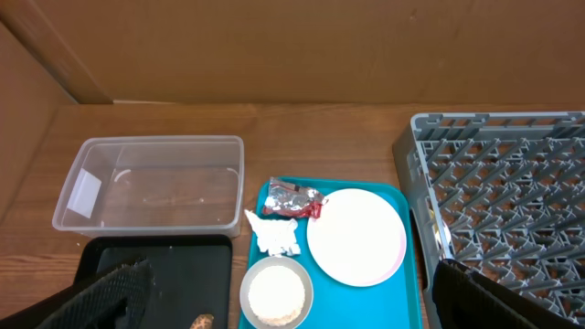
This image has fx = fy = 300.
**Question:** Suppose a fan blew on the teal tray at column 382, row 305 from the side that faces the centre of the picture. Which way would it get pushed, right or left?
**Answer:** right

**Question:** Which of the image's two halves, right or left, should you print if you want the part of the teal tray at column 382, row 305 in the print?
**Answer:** right

